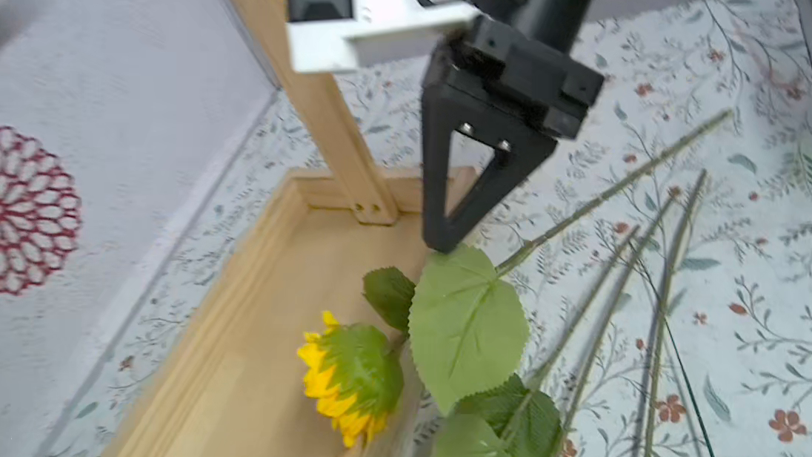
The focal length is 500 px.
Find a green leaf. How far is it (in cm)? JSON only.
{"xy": [468, 317], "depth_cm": 24.7}
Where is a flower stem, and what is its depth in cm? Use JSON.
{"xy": [705, 127], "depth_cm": 46.5}
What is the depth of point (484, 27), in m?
0.208
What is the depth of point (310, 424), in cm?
42.1
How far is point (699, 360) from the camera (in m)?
0.343
